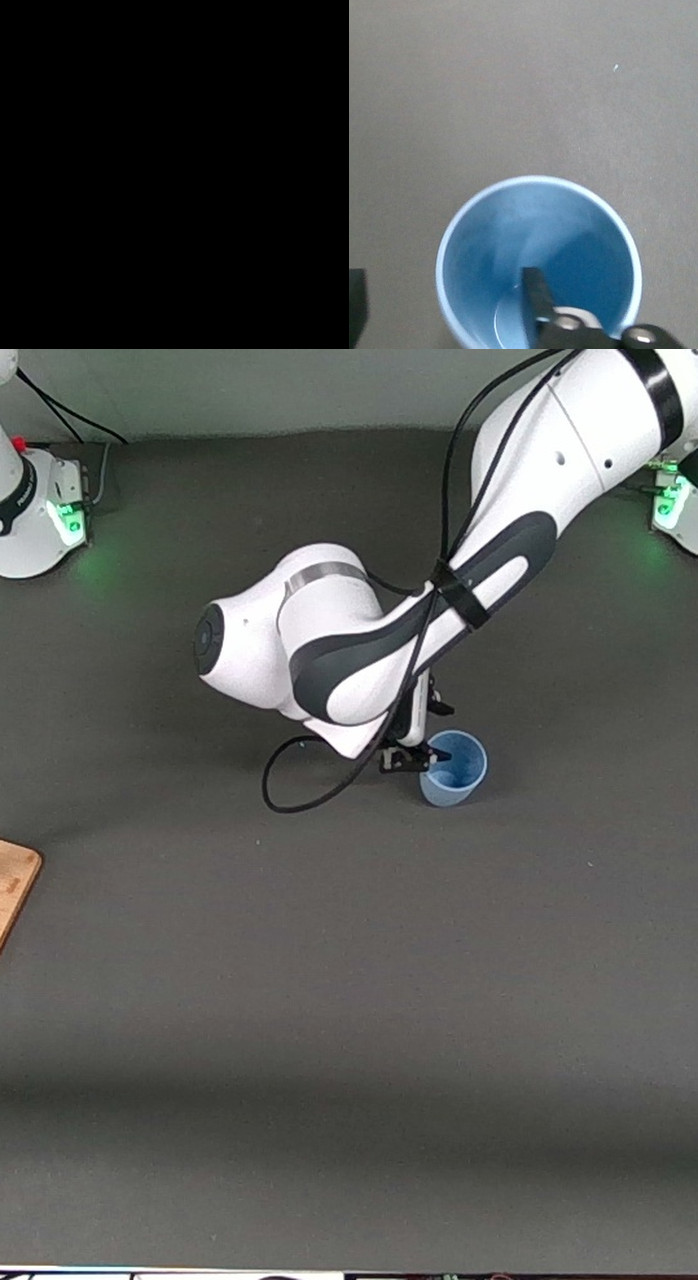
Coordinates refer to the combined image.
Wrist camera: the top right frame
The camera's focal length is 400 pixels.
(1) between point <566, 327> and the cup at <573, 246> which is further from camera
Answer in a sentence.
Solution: The cup at <573, 246> is the more distant one.
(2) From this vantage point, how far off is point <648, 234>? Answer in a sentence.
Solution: Its depth is about 27.4 cm.
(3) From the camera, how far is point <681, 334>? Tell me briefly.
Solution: About 24.5 cm.
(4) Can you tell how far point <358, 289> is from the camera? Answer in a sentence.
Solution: The depth is 14.9 cm.
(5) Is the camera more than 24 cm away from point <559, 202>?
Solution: No.
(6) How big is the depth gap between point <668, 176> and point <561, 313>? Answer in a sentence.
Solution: Depth difference is 16.5 cm.
